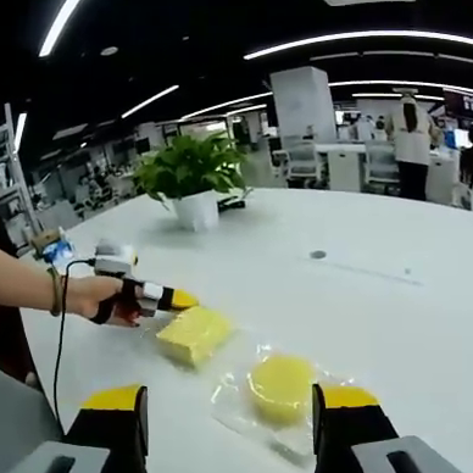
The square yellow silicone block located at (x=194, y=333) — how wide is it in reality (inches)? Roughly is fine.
about 4 in

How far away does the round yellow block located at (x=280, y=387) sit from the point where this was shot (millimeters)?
about 260 mm

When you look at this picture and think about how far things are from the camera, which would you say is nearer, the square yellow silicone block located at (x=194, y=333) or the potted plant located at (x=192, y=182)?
the square yellow silicone block

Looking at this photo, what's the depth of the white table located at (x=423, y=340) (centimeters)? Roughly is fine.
about 29 cm

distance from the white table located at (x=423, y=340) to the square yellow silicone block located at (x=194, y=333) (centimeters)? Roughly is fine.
about 35 cm

